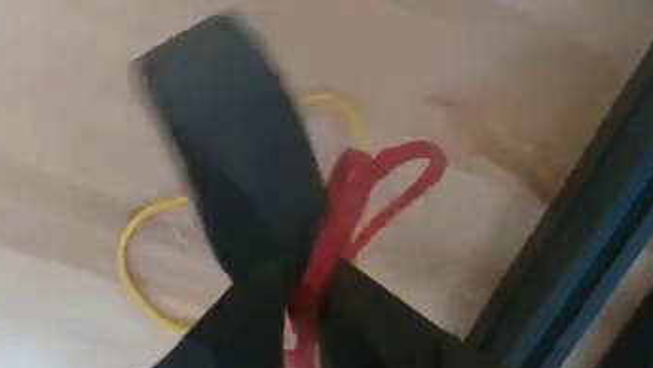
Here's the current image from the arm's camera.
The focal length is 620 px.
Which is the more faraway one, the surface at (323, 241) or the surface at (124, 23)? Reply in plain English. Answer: the surface at (124, 23)
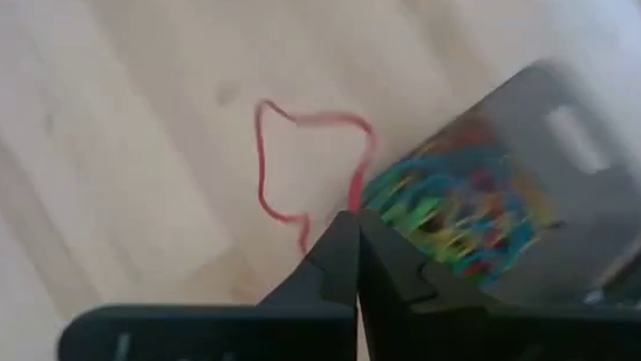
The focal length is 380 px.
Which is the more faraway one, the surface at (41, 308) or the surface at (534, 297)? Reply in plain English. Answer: the surface at (534, 297)
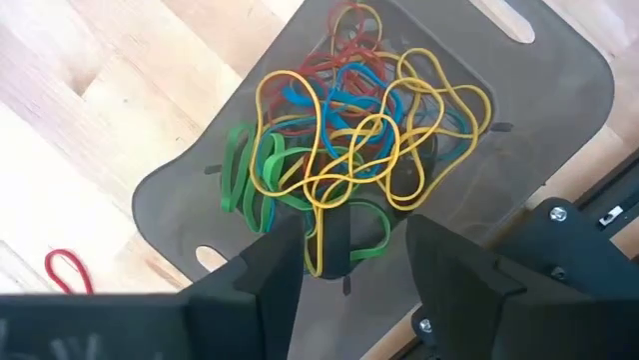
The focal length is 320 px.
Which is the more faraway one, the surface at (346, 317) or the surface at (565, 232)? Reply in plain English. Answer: the surface at (346, 317)
